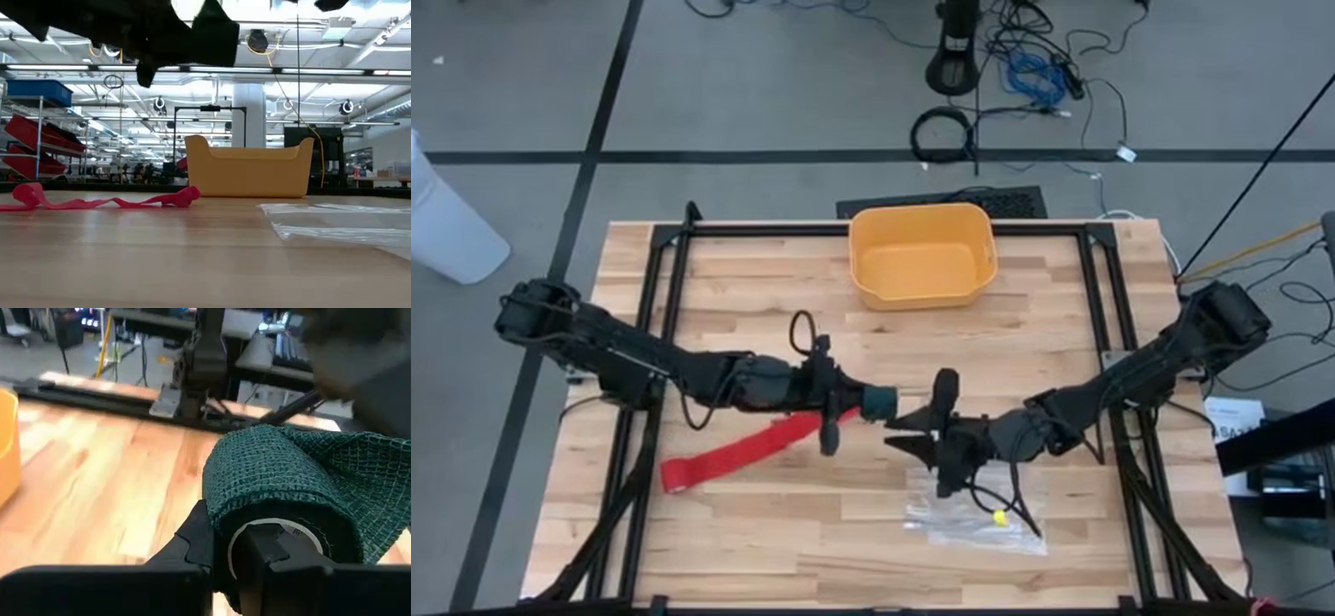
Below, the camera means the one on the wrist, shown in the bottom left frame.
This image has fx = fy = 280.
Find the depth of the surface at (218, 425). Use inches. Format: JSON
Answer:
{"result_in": 22.7}
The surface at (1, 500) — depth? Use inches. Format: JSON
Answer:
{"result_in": 12.6}
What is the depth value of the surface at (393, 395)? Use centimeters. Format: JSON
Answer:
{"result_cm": 12.7}
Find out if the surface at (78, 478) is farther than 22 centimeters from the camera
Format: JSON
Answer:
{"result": true}
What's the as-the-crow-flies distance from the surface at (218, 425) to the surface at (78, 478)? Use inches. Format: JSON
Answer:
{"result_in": 11.6}
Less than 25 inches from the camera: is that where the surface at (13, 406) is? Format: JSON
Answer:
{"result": true}
